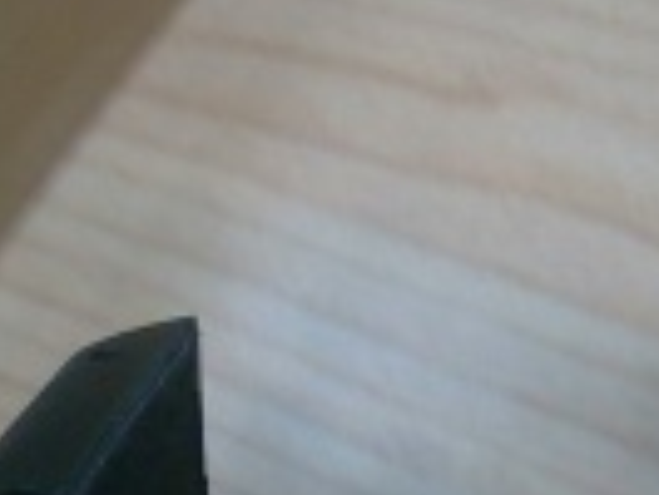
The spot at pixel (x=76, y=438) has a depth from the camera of 7.7 centimetres.
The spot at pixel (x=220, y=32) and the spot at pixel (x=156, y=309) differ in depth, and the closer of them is the spot at pixel (x=156, y=309).
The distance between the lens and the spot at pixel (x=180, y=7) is 17.8 centimetres.
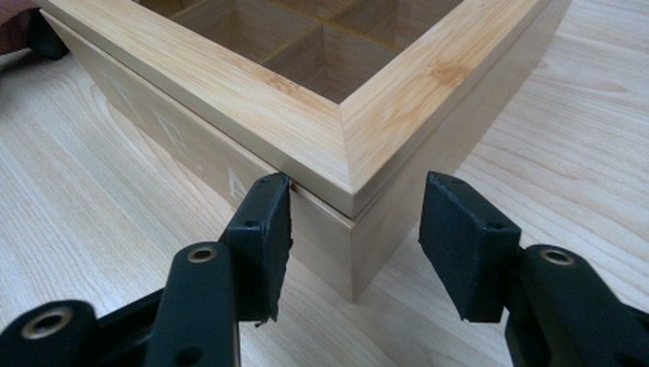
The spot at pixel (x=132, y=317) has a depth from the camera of 6.3 centimetres.
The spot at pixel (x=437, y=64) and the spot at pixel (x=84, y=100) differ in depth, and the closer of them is the spot at pixel (x=437, y=64).
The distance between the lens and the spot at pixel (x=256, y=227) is 6.8 centimetres.
